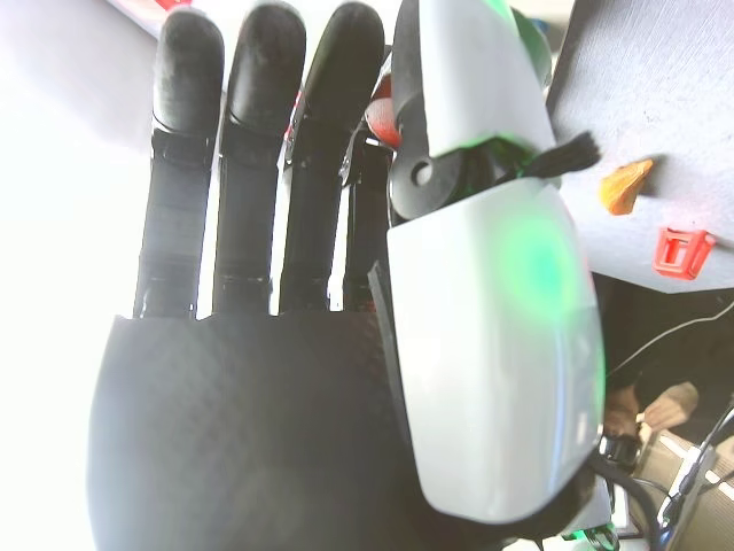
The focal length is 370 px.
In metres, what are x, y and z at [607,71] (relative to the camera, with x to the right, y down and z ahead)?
(0.108, -0.098, 0.159)

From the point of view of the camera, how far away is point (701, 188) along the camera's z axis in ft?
0.783

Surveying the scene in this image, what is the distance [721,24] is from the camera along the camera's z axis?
0.389ft

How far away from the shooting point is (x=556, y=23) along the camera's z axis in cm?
12.7

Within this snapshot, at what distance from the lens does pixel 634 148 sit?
0.217 m

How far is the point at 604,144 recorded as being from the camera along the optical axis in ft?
0.730

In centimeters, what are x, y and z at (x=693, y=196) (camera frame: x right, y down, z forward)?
(23.5, -6.5, 25.4)

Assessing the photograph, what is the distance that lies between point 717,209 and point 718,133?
0.119 m

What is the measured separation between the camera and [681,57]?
0.452ft

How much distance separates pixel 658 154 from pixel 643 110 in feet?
0.166

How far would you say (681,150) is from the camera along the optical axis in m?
0.202

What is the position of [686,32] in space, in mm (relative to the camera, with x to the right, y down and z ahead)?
(116, -93, 126)

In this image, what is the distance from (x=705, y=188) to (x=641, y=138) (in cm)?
7.9

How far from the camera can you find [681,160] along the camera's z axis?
8.31 inches

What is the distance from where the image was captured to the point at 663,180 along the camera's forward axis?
24.4 centimetres

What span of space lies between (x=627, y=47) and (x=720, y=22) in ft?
0.097
